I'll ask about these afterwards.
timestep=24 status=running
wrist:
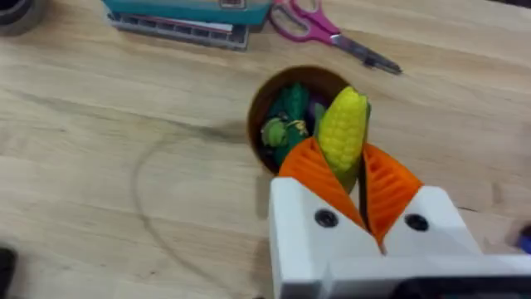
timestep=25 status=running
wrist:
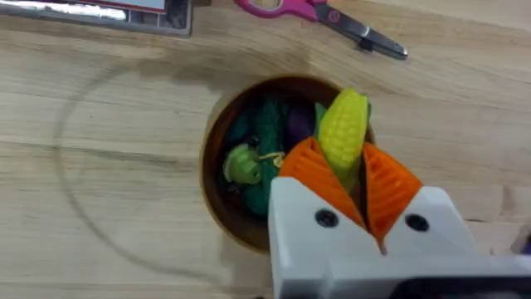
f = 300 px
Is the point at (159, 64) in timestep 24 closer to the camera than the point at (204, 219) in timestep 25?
No.
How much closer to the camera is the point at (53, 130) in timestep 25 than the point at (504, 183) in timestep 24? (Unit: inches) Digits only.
6.2
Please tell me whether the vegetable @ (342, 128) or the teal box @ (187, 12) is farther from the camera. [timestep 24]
teal box
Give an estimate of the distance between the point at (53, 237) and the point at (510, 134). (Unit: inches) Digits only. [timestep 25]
20.5
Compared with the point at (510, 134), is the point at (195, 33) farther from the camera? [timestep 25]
No.
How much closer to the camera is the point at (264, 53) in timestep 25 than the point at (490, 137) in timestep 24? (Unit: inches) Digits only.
5.3
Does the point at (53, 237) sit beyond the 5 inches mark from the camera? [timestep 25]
Yes.
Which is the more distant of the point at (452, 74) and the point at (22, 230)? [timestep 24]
point at (452, 74)
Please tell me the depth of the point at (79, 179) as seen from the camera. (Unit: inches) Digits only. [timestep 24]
16.6
